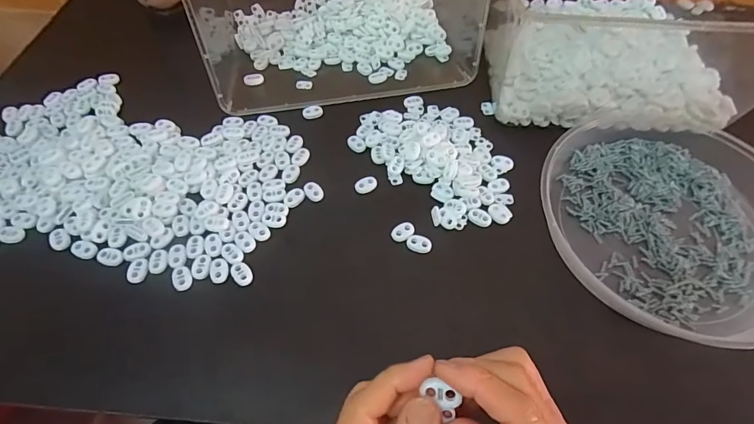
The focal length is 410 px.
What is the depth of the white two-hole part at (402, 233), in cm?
38.0
